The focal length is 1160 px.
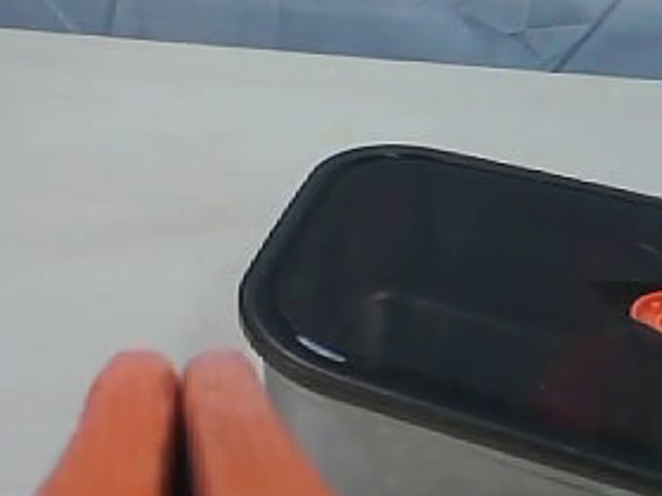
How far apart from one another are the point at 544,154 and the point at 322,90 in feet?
0.41

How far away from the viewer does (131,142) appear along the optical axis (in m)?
0.58

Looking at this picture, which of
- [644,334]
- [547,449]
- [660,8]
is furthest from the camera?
[660,8]

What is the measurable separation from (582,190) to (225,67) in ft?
0.90

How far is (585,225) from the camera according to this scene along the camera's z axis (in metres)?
0.43

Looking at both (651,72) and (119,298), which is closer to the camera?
(119,298)

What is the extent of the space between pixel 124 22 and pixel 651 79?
343 millimetres

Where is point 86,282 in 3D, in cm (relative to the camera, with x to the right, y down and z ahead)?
(-10.0, 1.5, 47.5)

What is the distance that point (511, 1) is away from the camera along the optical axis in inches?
29.50

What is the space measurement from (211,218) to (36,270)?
88 mm

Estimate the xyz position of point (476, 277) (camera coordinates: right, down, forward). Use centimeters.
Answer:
(4.7, 0.9, 39.4)

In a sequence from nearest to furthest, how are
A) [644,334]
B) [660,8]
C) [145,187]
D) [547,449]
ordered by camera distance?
1. [547,449]
2. [644,334]
3. [145,187]
4. [660,8]

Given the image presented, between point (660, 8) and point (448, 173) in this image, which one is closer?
point (448, 173)

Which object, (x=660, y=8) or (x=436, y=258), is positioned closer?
(x=436, y=258)

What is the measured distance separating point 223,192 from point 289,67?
0.505ft

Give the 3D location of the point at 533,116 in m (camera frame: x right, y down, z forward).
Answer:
(0.110, -0.073, 0.658)

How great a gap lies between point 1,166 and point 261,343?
24.8 centimetres

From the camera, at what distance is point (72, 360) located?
433 millimetres

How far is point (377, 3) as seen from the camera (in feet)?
2.45

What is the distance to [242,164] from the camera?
0.57m

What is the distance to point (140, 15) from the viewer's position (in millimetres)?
754

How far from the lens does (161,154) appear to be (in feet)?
1.89

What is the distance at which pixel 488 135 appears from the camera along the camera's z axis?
2.074ft
